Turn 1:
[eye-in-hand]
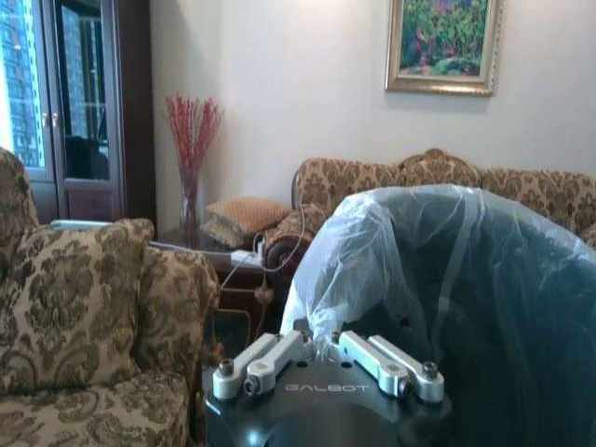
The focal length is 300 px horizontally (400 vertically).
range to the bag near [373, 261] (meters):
0.23
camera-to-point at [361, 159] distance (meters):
2.33
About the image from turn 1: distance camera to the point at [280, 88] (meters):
2.30
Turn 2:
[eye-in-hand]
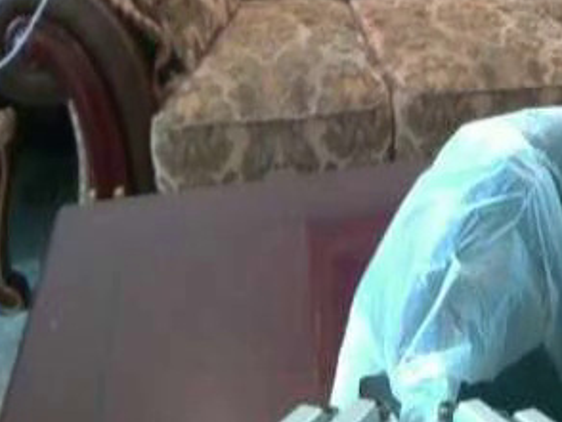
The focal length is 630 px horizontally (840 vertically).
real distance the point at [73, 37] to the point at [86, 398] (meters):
0.75
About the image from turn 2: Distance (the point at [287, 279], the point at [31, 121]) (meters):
0.85
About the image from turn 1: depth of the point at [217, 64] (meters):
2.30
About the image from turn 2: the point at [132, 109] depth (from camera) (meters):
1.37
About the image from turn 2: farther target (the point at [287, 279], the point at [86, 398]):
point at [287, 279]
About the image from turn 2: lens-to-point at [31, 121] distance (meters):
1.43
